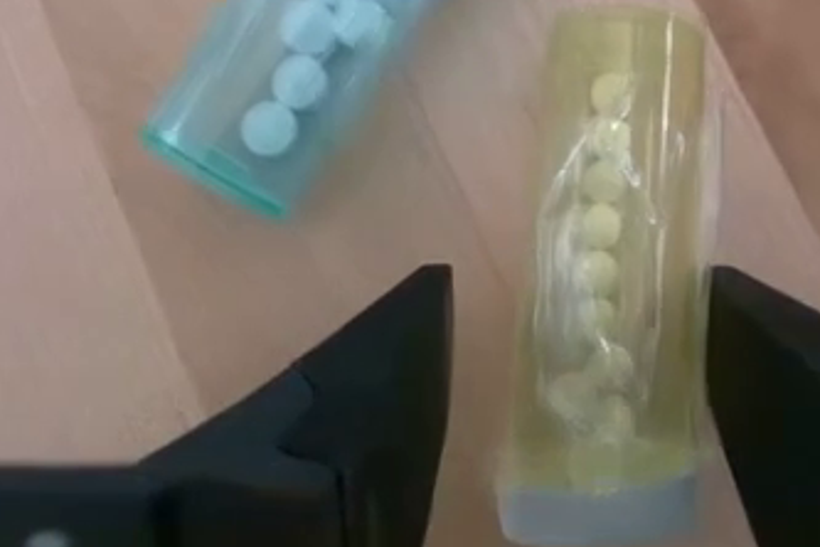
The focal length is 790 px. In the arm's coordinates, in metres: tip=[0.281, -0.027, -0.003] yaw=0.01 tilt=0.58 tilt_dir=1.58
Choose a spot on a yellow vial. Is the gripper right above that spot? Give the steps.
Yellow vial: pixel (604, 291)
Going straight down, the gripper lands at: (589, 312)
Offset right in the image: about 0.002 m
Offset up in the image: about 0.002 m
Image right, in the arm's axes = (cos(yaw), sin(yaw)) = (cos(0.01), sin(0.01)) = (1.000, 0.010)
Image up, in the arm's axes = (-sin(yaw), cos(yaw)) = (-0.010, 1.000)
Move = offset right * image right + offset up * image up = 0.002 * (1.000, 0.010) + 0.002 * (-0.010, 1.000) = (0.002, 0.002) m
Target = tip + move = (0.281, -0.027) + (0.002, 0.002) = (0.283, -0.025) m
Distance to move = sqrt(0.002^2 + 0.002^2) = 0.003 m
Lined up (within 0.02 m)? 0.003 < 0.02, so yes
